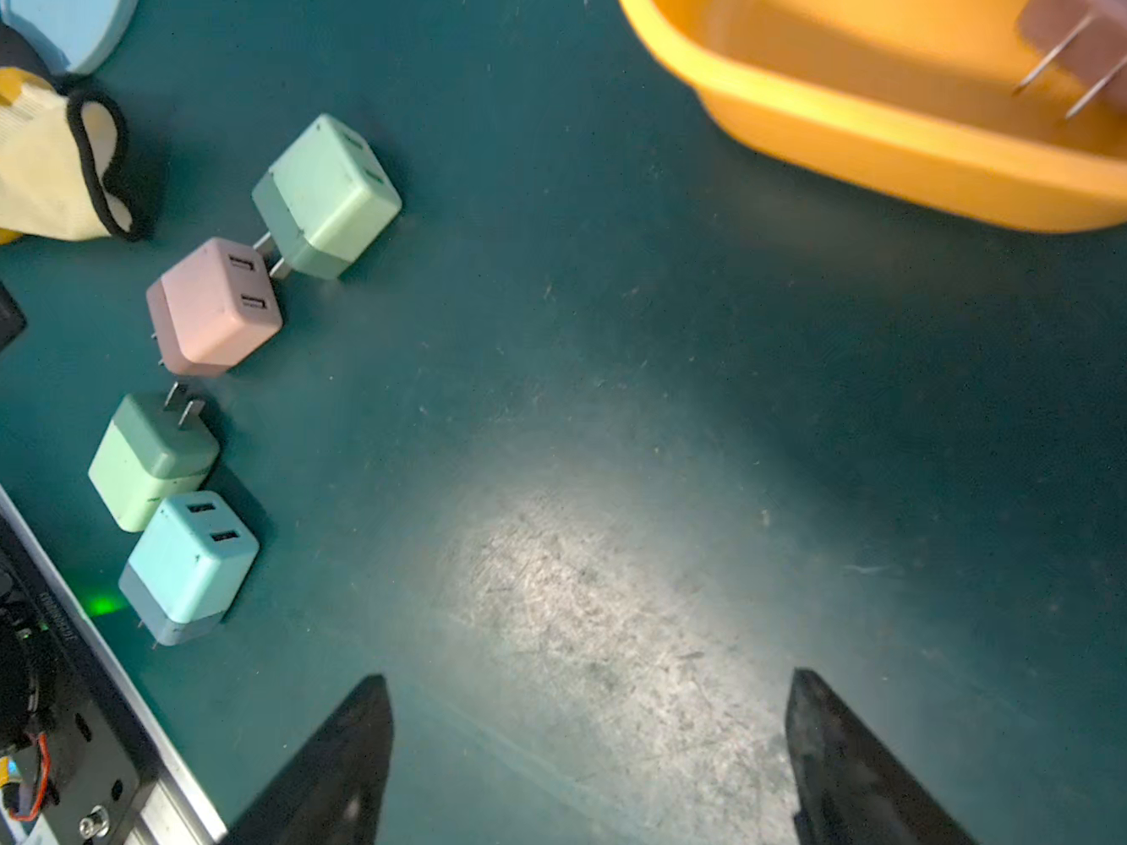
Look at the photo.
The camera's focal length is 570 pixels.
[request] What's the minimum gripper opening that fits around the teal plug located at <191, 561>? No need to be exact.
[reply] 0.05 m
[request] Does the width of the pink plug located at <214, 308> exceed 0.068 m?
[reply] no
